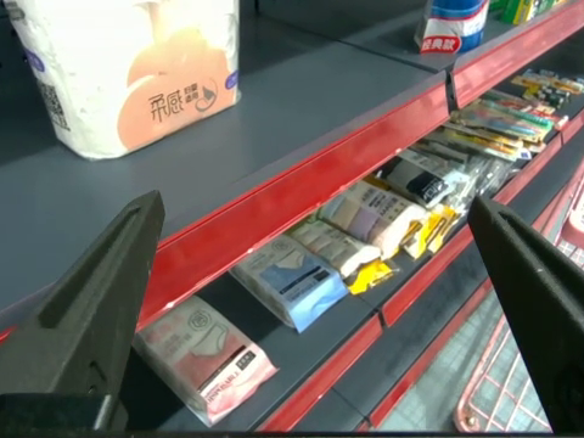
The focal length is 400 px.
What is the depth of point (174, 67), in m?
0.30
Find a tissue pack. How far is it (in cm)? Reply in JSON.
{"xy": [134, 60], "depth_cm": 27.3}
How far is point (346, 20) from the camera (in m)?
0.56
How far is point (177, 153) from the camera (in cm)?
31.1
